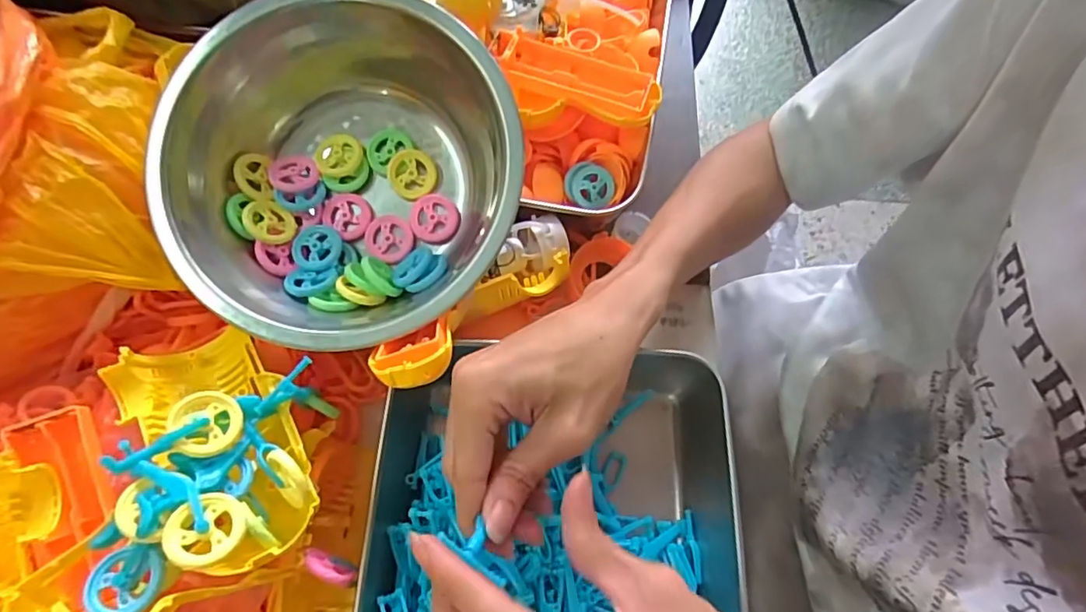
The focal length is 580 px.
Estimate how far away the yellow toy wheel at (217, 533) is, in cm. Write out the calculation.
Endpoints: (161, 531), (247, 531)
Actual span ≈ 3.5 cm
Apparent span = 247 − 161 = 86 px
Distance from the camera = focal length × actual span / apparent span = 580 × 3.5 / 86 = 23.6 cm
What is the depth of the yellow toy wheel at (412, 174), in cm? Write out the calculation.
Endpoints: (386, 174), (439, 174)
Actual span ≈ 3.3 cm
Apparent span = 439 − 386 = 53 px
Distance from the camera = focal length × actual span / apparent span = 580 × 3.3 / 53 = 36.1 cm
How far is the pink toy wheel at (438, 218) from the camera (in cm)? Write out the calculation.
Endpoints: (409, 218), (460, 218)
Actual span ≈ 3.3 cm
Apparent span = 460 − 409 = 51 px
Distance from the camera = focal length × actual span / apparent span = 580 × 3.3 / 51 = 37.5 cm
